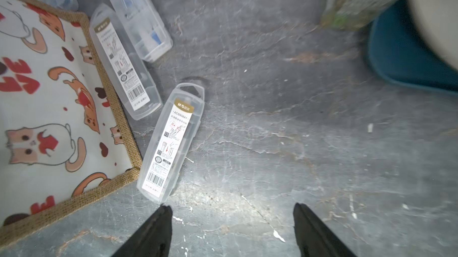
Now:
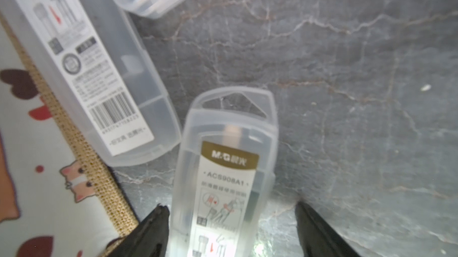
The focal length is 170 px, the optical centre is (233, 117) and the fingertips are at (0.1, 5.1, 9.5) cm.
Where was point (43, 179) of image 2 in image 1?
[104, 128]
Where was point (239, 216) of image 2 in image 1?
[182, 133]
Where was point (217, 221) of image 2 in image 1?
[172, 135]
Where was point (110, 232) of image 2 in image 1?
[128, 164]
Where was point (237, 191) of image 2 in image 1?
[183, 121]
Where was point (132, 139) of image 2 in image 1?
[142, 102]
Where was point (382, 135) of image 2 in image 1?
[237, 91]
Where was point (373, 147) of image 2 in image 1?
[236, 96]
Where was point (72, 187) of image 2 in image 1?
[114, 137]
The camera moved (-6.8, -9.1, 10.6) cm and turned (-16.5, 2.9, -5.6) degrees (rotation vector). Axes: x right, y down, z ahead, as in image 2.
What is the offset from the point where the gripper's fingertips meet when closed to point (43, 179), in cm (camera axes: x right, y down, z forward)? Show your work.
Match in image 1: (104, 128)
Lens distortion: small
Without the rotation = (104, 128) rotated by (16.5, -2.9, 5.6) degrees = (87, 64)
Disparity in y = 64 - 179 = -115 px
Pixels from centre = 64 - 117 = -53 px
Depth = (focal length * move down - pixels from centre * move ahead) / disparity = (170 * (-9.1) - (-53) * 10.6) / (-115) = (-1547 - (-561.8)) / (-115) = -985.2 / (-115) = 8.6 cm
Right of the camera ~ -9.7 cm
Down from the camera ~ 2.9 cm
From the fingertips = (right, down, depth) - fingertips = (-9.7, 2.9, 8.6) - (0.1, 5.1, 9.5) = (-9.8, -2.2, -0.9) cm
Between the fingers? no
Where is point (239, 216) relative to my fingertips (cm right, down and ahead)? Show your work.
Match in image 1: (182, 133)
Lens distortion: small
Without the rotation = (182, 133) rotated by (16.5, -2.9, 5.6) degrees = (172, 78)
Disparity in y = 78 - 216 = -138 px
Pixels from centre = 78 - 117 = -39 px
Depth = (focal length * move down - pixels from centre * move ahead) / disparity = (170 * (-9.1) - (-39) * 10.6) / (-138) = (-1547 - (-413.4)) / (-138) = -1133.6 / (-138) = 8.2 cm
Right of the camera ~ 0.3 cm
Down from the camera ~ 4.5 cm
From the fingertips = (right, down, depth) - fingertips = (0.3, 4.5, 8.2) - (0.1, 5.1, 9.5) = (0.2, -0.6, -1.3) cm
Between the fingers? maybe
